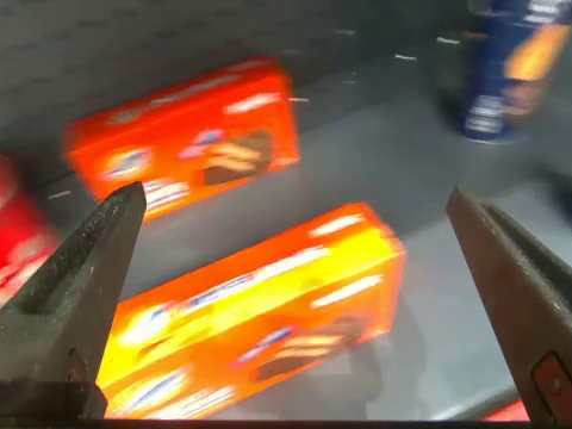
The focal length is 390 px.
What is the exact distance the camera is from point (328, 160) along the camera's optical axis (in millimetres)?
389

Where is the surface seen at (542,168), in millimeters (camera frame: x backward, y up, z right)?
(-351, 39, 221)

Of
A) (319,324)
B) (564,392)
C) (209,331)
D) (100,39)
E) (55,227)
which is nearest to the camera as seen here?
(564,392)

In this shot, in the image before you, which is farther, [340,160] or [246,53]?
[340,160]

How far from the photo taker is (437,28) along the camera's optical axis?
400mm

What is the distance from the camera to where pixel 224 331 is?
0.603 ft

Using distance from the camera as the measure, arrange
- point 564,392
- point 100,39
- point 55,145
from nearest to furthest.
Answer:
1. point 564,392
2. point 100,39
3. point 55,145

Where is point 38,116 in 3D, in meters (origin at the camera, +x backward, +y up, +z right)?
(-0.299, 0.077, -0.194)

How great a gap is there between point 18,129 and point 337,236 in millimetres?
267

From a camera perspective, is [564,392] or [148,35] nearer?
[564,392]

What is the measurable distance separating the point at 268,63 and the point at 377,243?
7.81 inches

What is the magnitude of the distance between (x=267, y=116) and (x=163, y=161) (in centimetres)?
9.6

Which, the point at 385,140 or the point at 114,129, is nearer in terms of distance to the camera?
the point at 114,129

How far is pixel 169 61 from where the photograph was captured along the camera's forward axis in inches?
12.41

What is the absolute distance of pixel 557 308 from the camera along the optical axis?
7.9cm

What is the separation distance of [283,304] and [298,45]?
253 mm

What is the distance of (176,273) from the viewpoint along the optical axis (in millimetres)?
327

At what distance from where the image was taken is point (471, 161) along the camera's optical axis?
0.366 m

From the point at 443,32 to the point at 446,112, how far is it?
0.264 feet

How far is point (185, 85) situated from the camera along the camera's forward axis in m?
0.322

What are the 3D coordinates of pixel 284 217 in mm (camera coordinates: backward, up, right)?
(-350, -3, -2)

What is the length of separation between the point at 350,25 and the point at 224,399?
1.062 ft

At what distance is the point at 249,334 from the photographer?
196 millimetres
